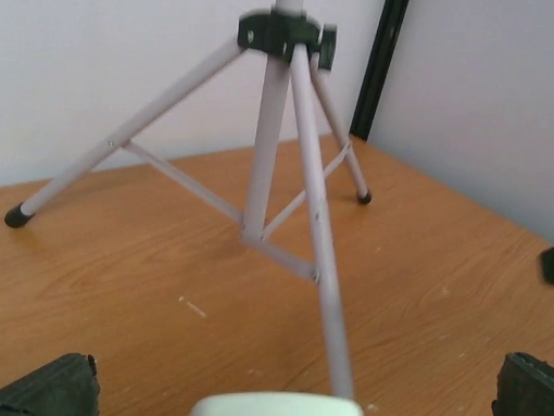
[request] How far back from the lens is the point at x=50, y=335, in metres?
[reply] 0.329 metres
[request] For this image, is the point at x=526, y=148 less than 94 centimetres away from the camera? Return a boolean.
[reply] true
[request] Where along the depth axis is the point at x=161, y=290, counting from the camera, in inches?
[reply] 15.3 inches
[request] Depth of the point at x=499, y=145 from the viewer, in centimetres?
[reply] 65.8 centimetres
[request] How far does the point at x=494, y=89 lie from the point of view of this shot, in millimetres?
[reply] 650 millimetres
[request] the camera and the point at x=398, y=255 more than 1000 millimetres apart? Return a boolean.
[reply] false
